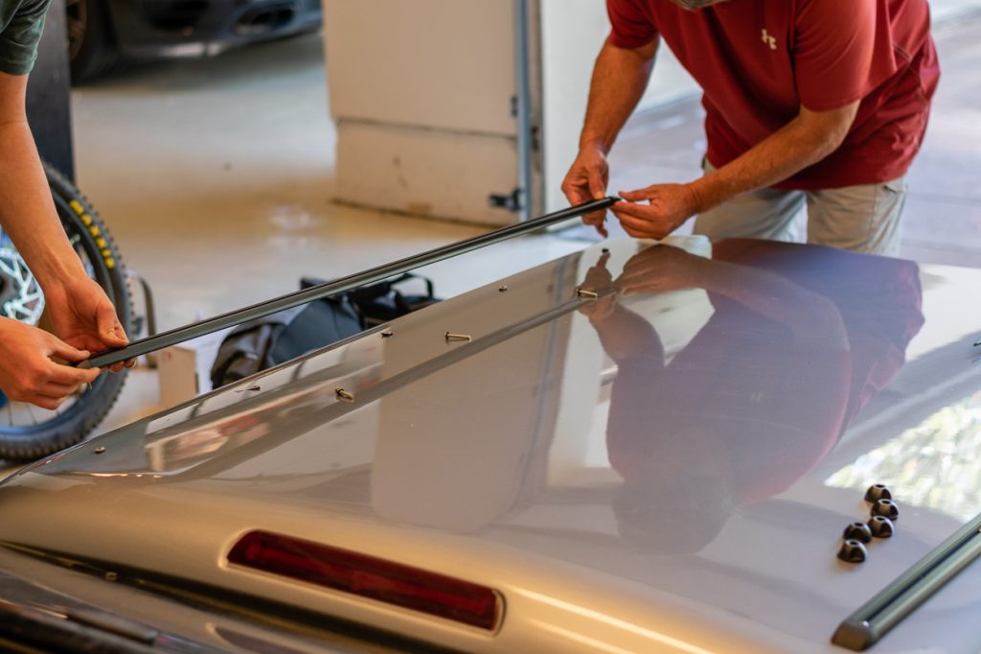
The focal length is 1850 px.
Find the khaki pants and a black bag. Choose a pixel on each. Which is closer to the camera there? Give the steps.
Khaki pants: pixel (824, 217), depth: about 330.2 cm
Black bag: pixel (313, 327), depth: about 384.1 cm
Comparison: 330.2 < 384.1
Closer to the camera: khaki pants
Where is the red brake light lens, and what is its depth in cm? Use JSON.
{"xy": [368, 578], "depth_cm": 206.6}
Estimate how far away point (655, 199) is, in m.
2.985
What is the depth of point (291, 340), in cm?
379.7
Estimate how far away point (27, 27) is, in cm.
256.1
